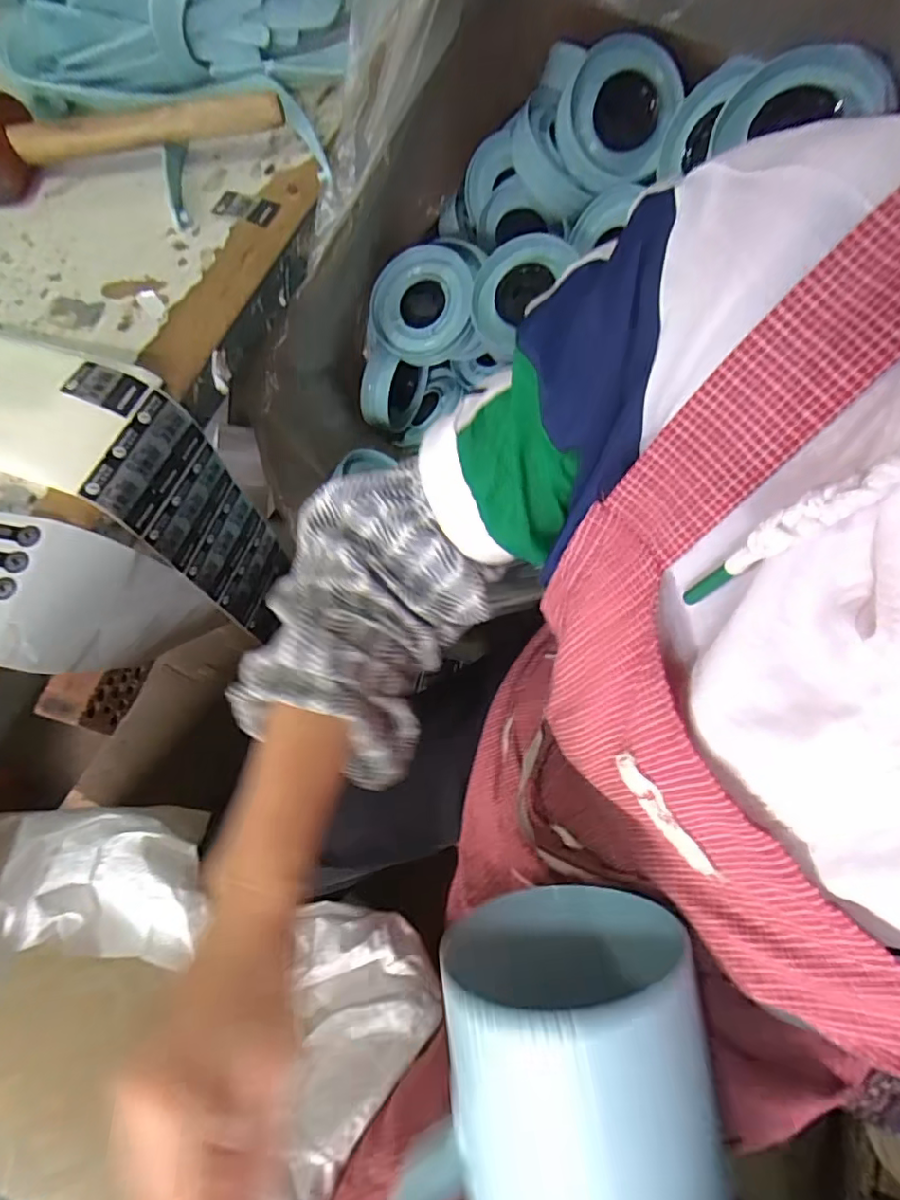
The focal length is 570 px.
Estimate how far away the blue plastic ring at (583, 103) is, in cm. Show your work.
Opposite edges: (614, 33), (614, 184)
True size ≈ 16.2 cm
Size in the image = 184 − 33 = 151 px
Depth = focal length × true size ÷ size in the image = 570 × 16.2 ÷ 151 = 61.2 cm
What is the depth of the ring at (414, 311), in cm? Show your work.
Opposite edges: (422, 244), (422, 366)
True size ≈ 15.3 cm
Size in the image = 366 − 244 = 122 px
Depth = focal length × true size ÷ size in the image = 570 × 15.3 ÷ 122 = 71.5 cm
